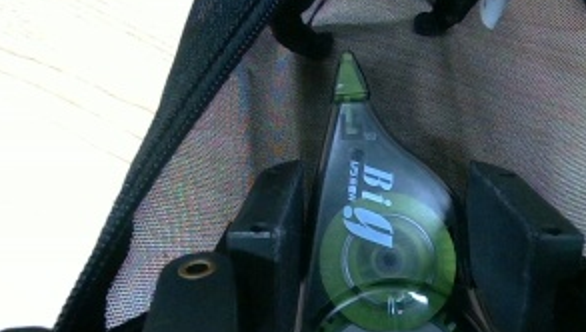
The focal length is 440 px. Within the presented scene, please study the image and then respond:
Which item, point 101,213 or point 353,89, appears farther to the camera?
point 101,213

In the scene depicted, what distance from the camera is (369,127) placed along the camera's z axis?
8.9cm

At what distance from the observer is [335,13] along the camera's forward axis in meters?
0.16

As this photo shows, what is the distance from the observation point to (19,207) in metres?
0.16

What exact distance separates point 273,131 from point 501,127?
0.08 meters

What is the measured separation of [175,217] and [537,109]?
125 mm

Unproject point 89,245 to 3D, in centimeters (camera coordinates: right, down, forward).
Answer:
(-6.7, 2.6, 15.2)

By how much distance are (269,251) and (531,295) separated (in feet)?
0.15

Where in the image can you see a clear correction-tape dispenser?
(383,239)

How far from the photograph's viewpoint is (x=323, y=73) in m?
0.15

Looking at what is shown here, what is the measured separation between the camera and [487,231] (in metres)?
0.09

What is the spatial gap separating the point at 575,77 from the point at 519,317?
0.334 feet

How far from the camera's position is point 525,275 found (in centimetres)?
6.8

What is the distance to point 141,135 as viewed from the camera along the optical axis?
0.16 m

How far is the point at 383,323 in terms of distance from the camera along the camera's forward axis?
0.252ft

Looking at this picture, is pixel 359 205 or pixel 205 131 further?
pixel 205 131

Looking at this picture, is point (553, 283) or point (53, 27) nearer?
point (553, 283)

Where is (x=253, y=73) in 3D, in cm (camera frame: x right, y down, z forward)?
(-1.3, -3.3, 15.6)

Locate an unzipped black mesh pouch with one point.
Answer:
(569, 109)
